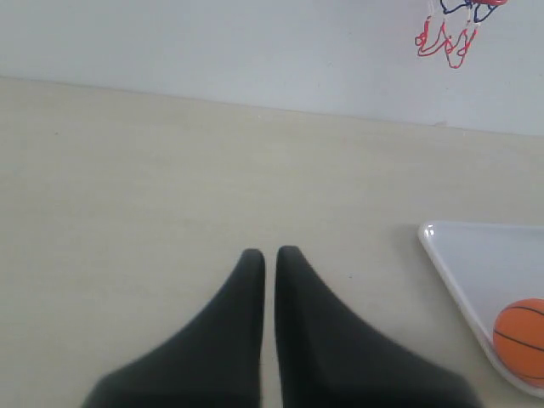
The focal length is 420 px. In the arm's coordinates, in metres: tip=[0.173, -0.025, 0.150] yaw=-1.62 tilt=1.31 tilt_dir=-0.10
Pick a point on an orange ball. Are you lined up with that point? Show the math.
Orange ball: pixel (520, 339)
Spot straight below the gripper: below the image
Offset right in the image ~ 0.204 m
Offset up in the image ~ 0.103 m
Image right, in the arm's axes = (cos(yaw), sin(yaw)) = (cos(-1.62), sin(-1.62)) = (-0.049, -0.999)
Image up, in the arm's axes = (-sin(yaw), cos(yaw)) = (0.999, -0.049)
Move = offset right * image right + offset up * image up = 0.204 * (-0.049, -0.999) + 0.103 * (0.999, -0.049) = (0.093, -0.209) m
New position = tip + move = (0.173, -0.025) + (0.093, -0.209) = (0.266, -0.234) m
Length of the move = sqrt(0.093**2 + (-0.209)**2) = 0.229 m
Lined up (within 0.02 m)? 0.229 >= 0.02, so no
